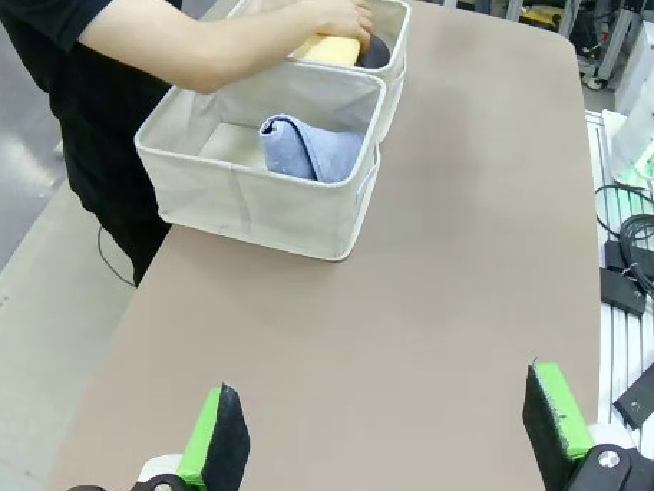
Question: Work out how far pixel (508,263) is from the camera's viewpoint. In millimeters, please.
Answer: around 674 millimetres

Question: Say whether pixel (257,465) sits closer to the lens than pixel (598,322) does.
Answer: yes

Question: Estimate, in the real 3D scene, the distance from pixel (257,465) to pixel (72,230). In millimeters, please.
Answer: around 1553 millimetres

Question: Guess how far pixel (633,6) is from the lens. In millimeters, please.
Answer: around 1860 millimetres

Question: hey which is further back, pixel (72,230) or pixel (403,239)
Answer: pixel (72,230)

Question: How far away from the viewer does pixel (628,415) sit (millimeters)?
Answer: around 673 millimetres

